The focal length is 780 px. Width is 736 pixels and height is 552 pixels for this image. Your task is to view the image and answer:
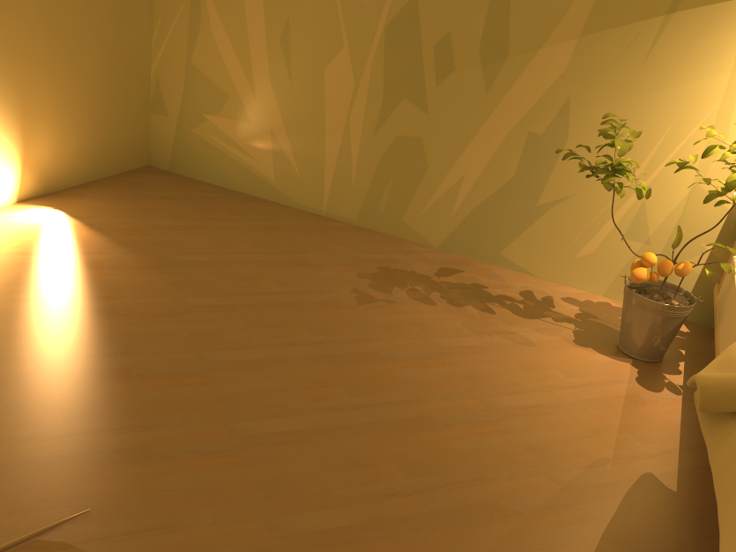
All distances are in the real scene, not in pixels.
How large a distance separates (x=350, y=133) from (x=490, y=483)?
2045 mm

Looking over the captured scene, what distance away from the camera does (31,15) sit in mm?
3159

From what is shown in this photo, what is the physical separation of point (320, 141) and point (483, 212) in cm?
84

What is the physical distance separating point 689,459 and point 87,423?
67.2 inches

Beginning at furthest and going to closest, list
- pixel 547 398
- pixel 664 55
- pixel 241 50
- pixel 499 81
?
1. pixel 241 50
2. pixel 499 81
3. pixel 664 55
4. pixel 547 398

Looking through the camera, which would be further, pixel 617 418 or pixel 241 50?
pixel 241 50

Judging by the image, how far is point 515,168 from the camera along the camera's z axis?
3393 mm

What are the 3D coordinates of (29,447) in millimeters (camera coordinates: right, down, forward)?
(-816, 414, 1896)

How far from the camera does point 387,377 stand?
2.47 meters

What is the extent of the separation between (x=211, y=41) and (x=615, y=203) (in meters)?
2.02

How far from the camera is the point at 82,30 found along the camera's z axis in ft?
11.3

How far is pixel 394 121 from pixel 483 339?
1.21 meters

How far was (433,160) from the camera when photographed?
11.6 feet

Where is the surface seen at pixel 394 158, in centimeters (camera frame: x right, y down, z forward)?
(12, -54, 359)

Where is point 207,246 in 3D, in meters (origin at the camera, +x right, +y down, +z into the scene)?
(-0.66, -0.12, 3.24)

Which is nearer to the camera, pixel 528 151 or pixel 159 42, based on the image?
pixel 528 151

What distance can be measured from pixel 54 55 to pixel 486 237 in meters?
2.00

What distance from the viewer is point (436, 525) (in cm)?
185

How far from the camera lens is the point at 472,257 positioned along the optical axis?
3594 mm

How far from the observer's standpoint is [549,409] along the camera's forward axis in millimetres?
2436

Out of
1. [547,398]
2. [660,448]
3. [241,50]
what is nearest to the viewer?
[660,448]

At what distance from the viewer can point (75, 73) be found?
3469 mm

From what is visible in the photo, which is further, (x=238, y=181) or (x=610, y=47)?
(x=238, y=181)
